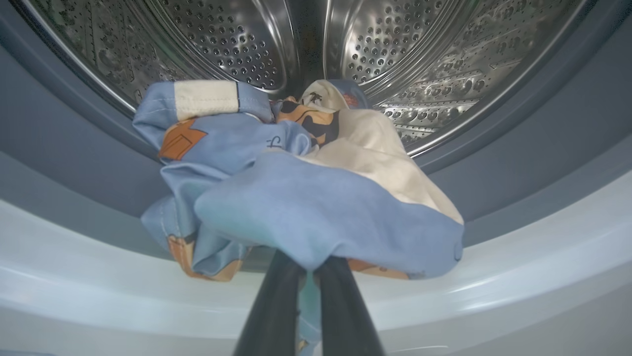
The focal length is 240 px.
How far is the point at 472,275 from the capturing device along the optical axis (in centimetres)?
17.8

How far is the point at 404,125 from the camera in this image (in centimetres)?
37.9

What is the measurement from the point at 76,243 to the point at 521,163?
246 millimetres

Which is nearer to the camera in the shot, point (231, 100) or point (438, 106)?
point (231, 100)

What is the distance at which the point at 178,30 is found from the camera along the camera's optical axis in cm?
36.5

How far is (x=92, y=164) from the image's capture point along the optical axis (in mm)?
114

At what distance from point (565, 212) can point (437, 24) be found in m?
0.382

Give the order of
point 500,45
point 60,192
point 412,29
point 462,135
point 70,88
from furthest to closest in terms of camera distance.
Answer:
point 412,29, point 500,45, point 462,135, point 70,88, point 60,192

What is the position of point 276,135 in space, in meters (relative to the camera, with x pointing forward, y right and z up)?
(0.142, -0.024, 0.032)

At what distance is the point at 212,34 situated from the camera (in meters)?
0.376

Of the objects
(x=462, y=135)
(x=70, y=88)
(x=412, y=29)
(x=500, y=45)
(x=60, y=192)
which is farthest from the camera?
(x=412, y=29)

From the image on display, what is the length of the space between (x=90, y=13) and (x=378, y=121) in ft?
1.176

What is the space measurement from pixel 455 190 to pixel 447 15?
1.237 ft

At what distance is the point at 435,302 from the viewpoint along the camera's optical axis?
0.632 ft

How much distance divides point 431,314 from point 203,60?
0.478m

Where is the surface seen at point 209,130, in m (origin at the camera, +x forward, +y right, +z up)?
(0.136, -0.061, 0.034)

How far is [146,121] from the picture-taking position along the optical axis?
148 mm

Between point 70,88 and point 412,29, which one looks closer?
point 70,88

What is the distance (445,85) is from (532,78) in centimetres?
23.4

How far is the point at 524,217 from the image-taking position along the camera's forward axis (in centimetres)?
12.7

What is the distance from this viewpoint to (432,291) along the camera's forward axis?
0.631ft

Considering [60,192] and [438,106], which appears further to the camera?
[438,106]

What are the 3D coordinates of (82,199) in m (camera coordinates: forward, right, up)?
(0.102, -0.104, -0.004)
